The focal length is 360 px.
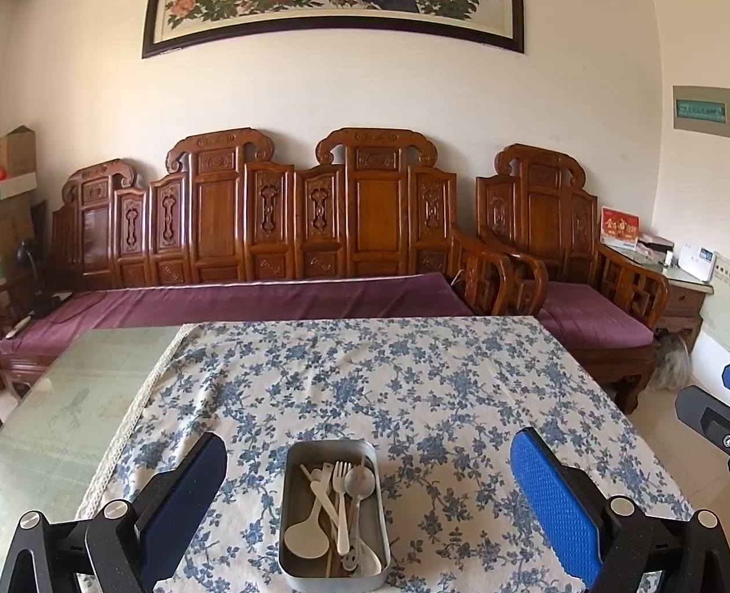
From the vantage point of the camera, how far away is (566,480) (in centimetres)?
7.1

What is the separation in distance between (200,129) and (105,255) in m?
0.774

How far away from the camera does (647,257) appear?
4.747ft

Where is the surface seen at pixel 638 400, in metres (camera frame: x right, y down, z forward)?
(1.335, 0.467, 1.293)

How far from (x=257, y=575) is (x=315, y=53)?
1731mm

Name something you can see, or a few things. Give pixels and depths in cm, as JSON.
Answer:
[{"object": "metal tin", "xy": [334, 518], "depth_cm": 37.6}, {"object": "white spoon", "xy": [307, 536], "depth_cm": 34.9}, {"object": "metal spoon", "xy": [360, 484], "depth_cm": 43.5}, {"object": "flowered tablecloth", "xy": [428, 392], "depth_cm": 64.8}]

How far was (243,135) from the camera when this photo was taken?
1378mm

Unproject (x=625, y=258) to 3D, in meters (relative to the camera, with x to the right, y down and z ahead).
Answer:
(1.248, -0.220, 1.369)

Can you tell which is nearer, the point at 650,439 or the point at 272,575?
the point at 272,575

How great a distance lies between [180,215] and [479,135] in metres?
1.413

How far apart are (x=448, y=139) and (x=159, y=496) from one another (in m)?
1.666

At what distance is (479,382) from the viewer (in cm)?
67.6

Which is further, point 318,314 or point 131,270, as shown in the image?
point 131,270

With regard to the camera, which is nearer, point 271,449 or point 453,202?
point 271,449

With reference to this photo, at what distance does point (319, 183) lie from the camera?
146.5 centimetres

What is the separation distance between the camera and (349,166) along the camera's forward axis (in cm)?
145.6

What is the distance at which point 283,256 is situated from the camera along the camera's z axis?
1.499m

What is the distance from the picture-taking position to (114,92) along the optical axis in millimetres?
1230
